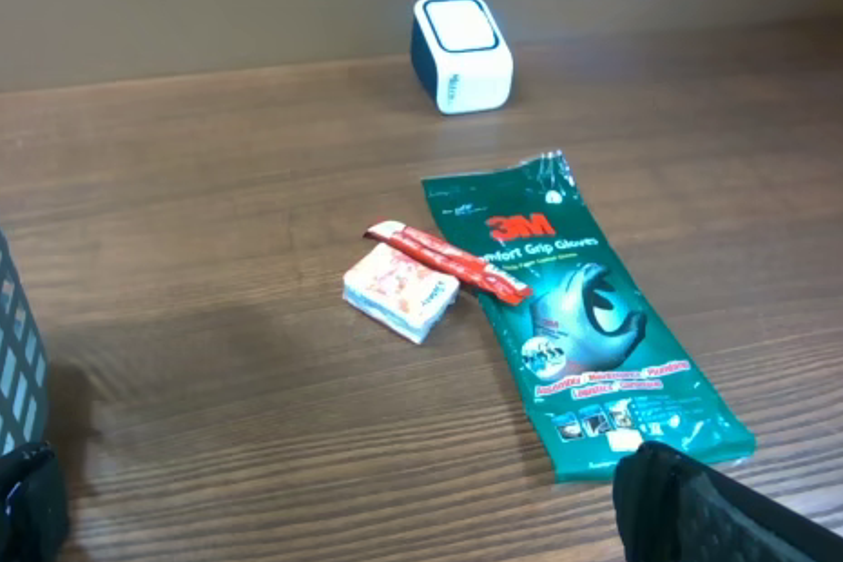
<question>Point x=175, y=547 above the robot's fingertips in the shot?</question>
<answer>no</answer>
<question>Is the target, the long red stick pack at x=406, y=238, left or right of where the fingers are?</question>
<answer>right</answer>
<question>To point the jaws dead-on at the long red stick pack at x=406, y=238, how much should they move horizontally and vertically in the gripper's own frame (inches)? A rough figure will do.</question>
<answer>right 2 inches; down 5 inches</answer>
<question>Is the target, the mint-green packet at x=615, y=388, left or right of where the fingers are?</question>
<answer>right</answer>
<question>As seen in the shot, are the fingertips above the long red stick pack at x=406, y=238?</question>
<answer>no</answer>
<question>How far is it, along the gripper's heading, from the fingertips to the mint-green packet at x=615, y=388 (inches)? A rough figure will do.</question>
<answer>10 inches</answer>
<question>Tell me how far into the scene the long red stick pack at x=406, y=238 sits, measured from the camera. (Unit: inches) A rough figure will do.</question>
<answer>19 inches</answer>
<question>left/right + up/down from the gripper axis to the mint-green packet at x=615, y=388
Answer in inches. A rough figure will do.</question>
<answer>right 7 inches; down 7 inches</answer>
